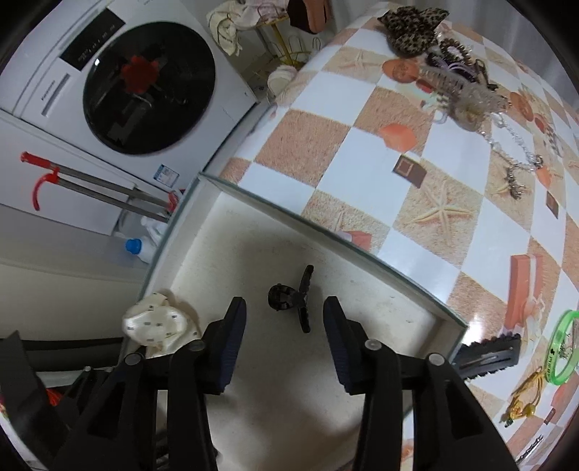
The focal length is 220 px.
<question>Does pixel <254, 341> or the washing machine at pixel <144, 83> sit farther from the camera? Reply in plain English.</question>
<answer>Between pixel <254, 341> and the washing machine at pixel <144, 83>, the object deeper in the scene is the washing machine at pixel <144, 83>.</answer>
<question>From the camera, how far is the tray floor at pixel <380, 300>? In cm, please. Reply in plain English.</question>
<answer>In this image, the depth of the tray floor at pixel <380, 300> is roughly 13.4 cm.</answer>
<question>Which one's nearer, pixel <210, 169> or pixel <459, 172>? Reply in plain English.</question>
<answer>Measured from the camera, the closer of pixel <210, 169> and pixel <459, 172> is pixel <459, 172>.</answer>
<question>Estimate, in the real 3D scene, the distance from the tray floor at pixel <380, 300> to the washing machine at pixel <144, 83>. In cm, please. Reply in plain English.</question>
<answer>From the tray floor at pixel <380, 300> to the washing machine at pixel <144, 83> it is 80.4 cm.</answer>
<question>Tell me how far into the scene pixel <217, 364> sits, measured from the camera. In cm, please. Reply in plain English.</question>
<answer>By my estimate, pixel <217, 364> is 7.0 cm from the camera.</answer>
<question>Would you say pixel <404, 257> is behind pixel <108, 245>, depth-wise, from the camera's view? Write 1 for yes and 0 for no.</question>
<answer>0</answer>
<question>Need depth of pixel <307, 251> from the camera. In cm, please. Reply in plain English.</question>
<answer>The range from the camera to pixel <307, 251> is 15.5 cm.</answer>
